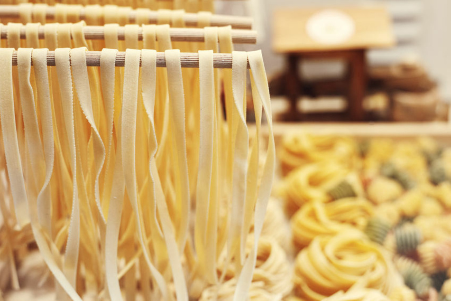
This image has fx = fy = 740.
How far off is the blurred wooden stool at (330, 45) from whoever took this picture? Use a full sentence.
Answer:
The blurred wooden stool at (330, 45) has a depth from the camera of 1007 mm.
Estimate how far from the lens the yellow pasta nest at (340, 265) is. Use a full sentence.
Answer:
From where the picture was taken, the yellow pasta nest at (340, 265) is about 594 mm away.
How far into the scene is the wooden tabletop at (361, 37), counting from the camera? Use a full sentence.
Answer:
Along the camera's viewing axis, the wooden tabletop at (361, 37) is 1012 mm out.
If I'm looking through this camera, how far away is the spot at pixel (99, 155)? Use a full sentence.
Answer:
Relative to the camera, the spot at pixel (99, 155) sits at a depth of 487 mm.
The yellow pasta nest at (340, 265) and the blurred wooden stool at (330, 45): distance? Use a full sentence.
Answer:
In the real scene, the yellow pasta nest at (340, 265) and the blurred wooden stool at (330, 45) are separated by 479 mm, point to point.
Distance from camera to the spot at pixel (140, 145): does it exceed 400 mm?
Answer:
Yes.
am i right that the spot at pixel (355, 206) is further from camera than the wooden dowel rod at (160, 60)
Answer:
Yes.
